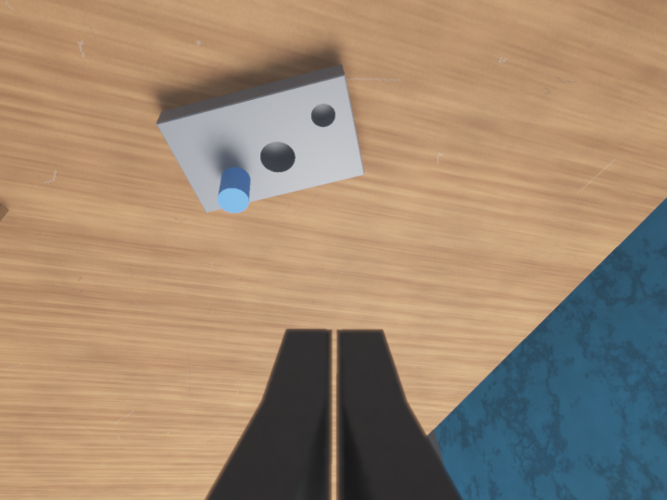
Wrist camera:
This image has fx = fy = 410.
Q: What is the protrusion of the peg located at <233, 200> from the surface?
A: 1.8 centimeters
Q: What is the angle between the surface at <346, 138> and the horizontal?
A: 0 deg
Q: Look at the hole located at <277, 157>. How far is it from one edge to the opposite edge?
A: 1.7 centimeters
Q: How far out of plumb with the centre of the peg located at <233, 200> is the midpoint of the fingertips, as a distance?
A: 5.4 centimeters
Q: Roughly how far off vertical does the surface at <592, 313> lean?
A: 0 deg
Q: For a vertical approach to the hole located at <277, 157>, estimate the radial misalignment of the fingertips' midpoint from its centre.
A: 3.3 centimeters
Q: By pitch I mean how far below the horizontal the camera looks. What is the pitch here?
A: 46 deg
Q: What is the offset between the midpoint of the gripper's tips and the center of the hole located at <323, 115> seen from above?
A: 1.3 centimeters
